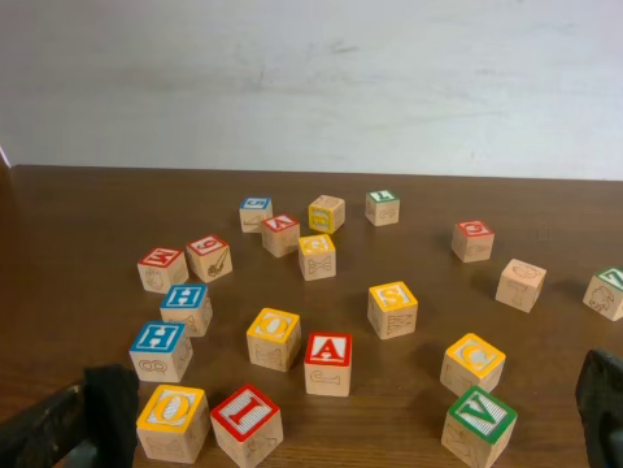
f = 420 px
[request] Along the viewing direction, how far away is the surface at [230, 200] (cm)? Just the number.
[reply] 55.6
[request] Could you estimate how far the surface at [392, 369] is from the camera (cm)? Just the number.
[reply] 30.8
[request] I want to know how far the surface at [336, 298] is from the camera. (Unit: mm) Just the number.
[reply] 381
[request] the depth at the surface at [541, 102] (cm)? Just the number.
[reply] 53.5
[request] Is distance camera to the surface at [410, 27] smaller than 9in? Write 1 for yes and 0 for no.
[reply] 0
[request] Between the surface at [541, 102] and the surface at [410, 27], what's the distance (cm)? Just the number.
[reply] 20.1
